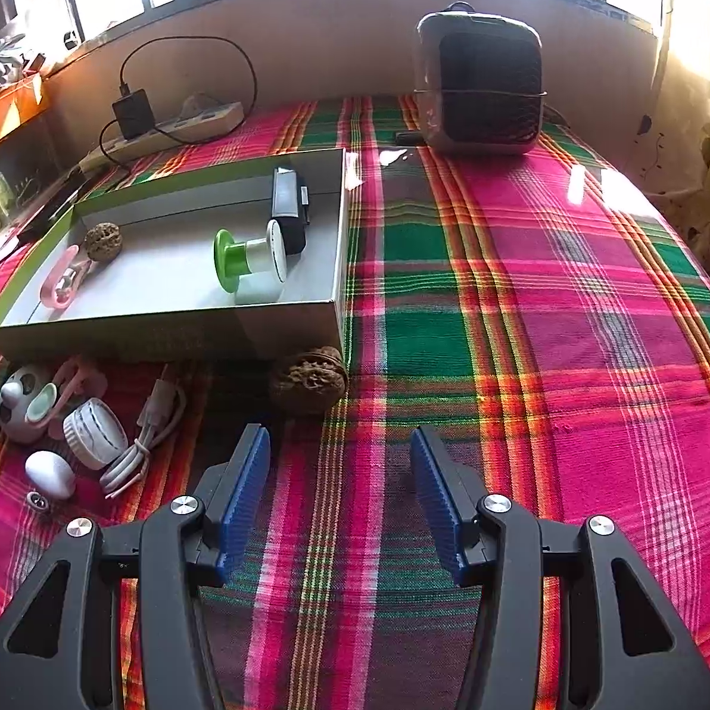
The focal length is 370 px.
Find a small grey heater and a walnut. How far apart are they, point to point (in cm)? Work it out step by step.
Small grey heater: pixel (479, 92), depth ≈ 22.6 cm
Walnut: pixel (308, 380), depth ≈ 12.7 cm
Gap across the image ≈ 24.6 cm
Depth gap = 22.6 - 12.7 = 9.9 cm
Total distance = sqrt(gap across the image^2 + depth gap^2) = sqrt(24.6^2 + 9.9^2) = 26.5 cm
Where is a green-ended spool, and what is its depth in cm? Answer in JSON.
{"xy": [244, 261], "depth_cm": 17.5}
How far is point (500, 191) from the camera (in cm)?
23.8
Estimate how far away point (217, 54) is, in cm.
39.6
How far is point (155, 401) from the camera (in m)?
0.136
